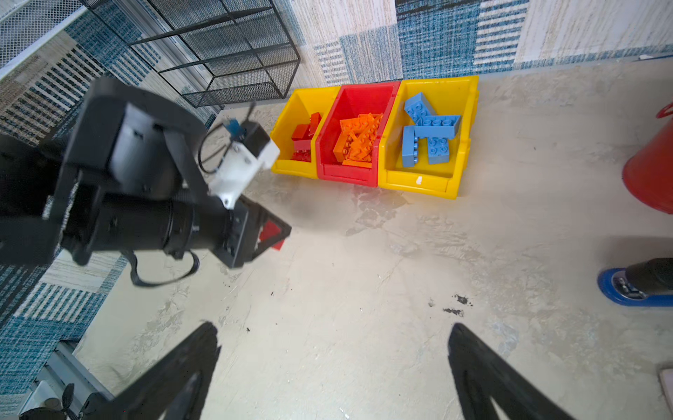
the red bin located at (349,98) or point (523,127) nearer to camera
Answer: Going with point (523,127).
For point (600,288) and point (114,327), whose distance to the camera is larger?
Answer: Point (114,327) is further away.
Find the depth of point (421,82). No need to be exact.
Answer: About 400 mm from the camera.
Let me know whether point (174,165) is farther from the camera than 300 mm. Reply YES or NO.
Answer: NO
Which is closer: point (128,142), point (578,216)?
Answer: Point (128,142) is nearer the lens.
